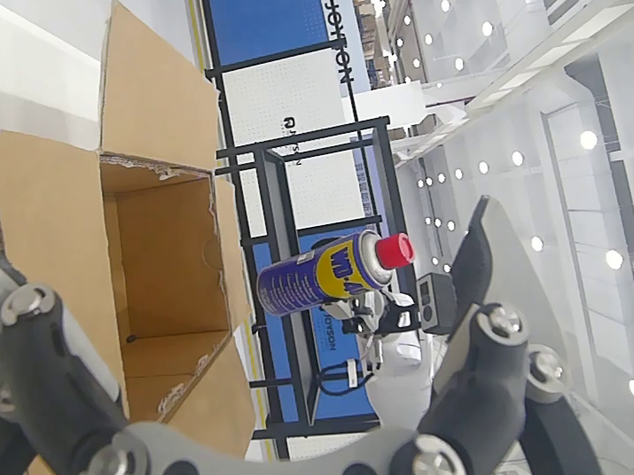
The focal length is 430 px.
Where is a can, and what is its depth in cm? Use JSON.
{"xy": [342, 268], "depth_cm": 45.1}
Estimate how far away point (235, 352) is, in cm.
58.0
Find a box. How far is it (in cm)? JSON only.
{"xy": [129, 226], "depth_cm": 62.7}
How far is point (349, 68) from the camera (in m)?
3.369
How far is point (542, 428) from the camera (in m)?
0.074
